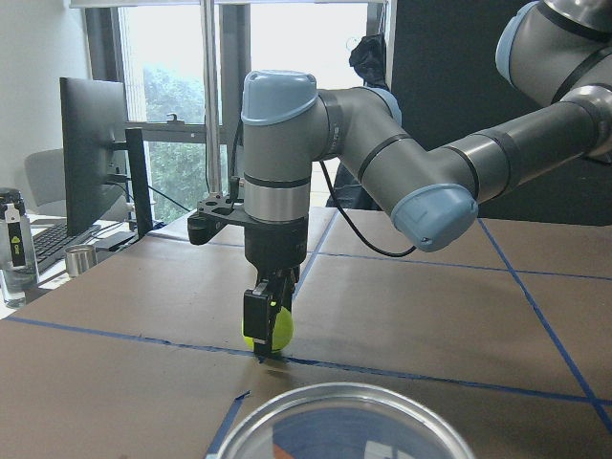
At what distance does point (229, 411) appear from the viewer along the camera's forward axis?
1.573 feet

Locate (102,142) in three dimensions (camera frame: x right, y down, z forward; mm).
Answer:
(-483, -214, 1056)

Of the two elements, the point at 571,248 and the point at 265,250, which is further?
the point at 571,248

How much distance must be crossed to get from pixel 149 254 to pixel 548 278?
0.795 metres

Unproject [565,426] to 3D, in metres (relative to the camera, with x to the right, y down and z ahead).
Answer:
(0.273, 0.206, 0.466)

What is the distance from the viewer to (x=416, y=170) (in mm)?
425

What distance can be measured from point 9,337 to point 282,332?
1.254 ft

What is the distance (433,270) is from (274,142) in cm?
56.0

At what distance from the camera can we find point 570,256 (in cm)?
97.2

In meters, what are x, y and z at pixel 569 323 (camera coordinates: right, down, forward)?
(0.405, 0.141, 0.683)

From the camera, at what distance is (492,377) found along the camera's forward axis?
0.548 metres

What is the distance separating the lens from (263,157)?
432 mm

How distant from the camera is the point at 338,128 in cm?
45.2

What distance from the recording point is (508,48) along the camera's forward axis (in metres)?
0.595

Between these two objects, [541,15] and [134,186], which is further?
[134,186]

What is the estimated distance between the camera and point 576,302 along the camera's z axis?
0.753m

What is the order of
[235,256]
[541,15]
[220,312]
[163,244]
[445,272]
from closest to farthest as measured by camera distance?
[541,15] < [220,312] < [445,272] < [235,256] < [163,244]

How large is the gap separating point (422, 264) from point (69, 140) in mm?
741

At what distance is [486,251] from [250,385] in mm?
672

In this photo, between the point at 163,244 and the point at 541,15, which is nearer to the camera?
the point at 541,15

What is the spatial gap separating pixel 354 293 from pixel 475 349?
0.748 ft

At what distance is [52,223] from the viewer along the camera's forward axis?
1.394 metres

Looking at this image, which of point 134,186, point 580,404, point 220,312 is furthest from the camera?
point 134,186
